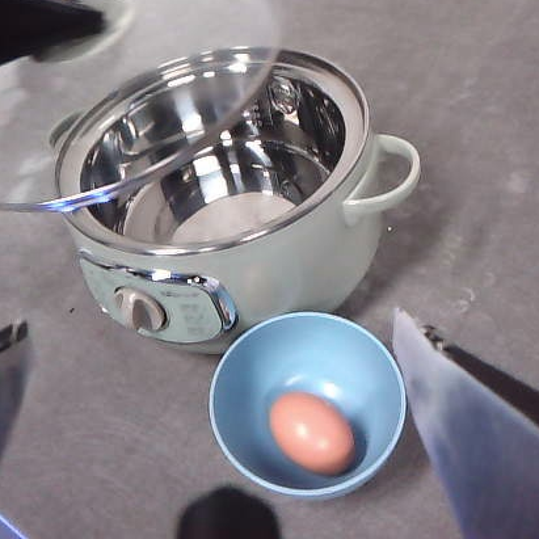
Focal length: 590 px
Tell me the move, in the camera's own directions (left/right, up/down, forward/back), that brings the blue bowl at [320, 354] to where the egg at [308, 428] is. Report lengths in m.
left by 0.015, down by 0.036, back by 0.042
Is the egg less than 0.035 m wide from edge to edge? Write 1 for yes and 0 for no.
0
